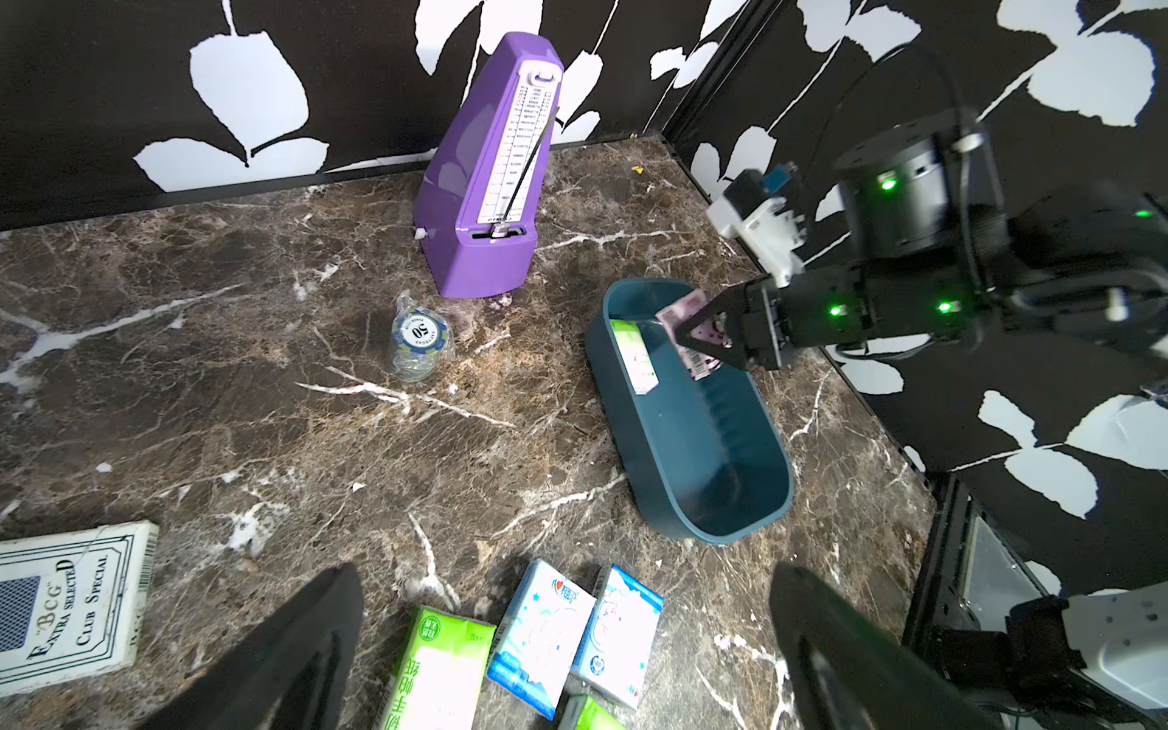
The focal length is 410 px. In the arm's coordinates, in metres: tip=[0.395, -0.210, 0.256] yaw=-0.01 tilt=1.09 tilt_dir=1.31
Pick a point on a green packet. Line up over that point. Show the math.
Green packet: at (444, 660)
Spot straight below the gripper: (431, 614)
Gap right in the image ≈ 0.012 m
Gap up in the image ≈ -0.023 m
Image right, in the arm's axes = (cos(yaw), sin(yaw)) = (cos(-0.01), sin(-0.01)) = (1.000, -0.010)
Image up, in the arm's axes = (-sin(yaw), cos(yaw)) = (0.010, 1.000)
Move = gap right × image right + gap up × image up = 0.012 × (1.000, -0.010) + (-0.023) × (0.010, 1.000) = (0.012, -0.023) m
Goal = tip + move = (0.395, -0.210) + (0.012, -0.023) = (0.407, -0.233) m
Distance to move = √(0.012² + (-0.023)²) = 0.026 m
Lined up before moving (within 0.02 m)? 0.026 ≥ 0.02, so no
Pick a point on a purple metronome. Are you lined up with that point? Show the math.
Purple metronome: at (476, 201)
Spot straight below the gripper: (431, 614)
Gap right in the image ≈ -0.023 m (measured in the arm's xy plane; from this camera angle, the point appears right of the landing spot)
Gap up in the image ≈ 0.273 m
Image right, in the arm's axes = (cos(yaw), sin(yaw)) = (cos(-0.01), sin(-0.01)) = (1.000, -0.010)
Image up, in the arm's axes = (-sin(yaw), cos(yaw)) = (0.010, 1.000)
Move = gap right × image right + gap up × image up = -0.023 × (1.000, -0.010) + 0.273 × (0.010, 1.000) = (-0.020, 0.273) m
Goal = tip + move = (0.395, -0.210) + (-0.020, 0.273) = (0.375, 0.063) m
Distance to move = √((-0.020)² + 0.273²) = 0.274 m
Lined up (within 0.02 m)? 0.274 ≥ 0.02, so no
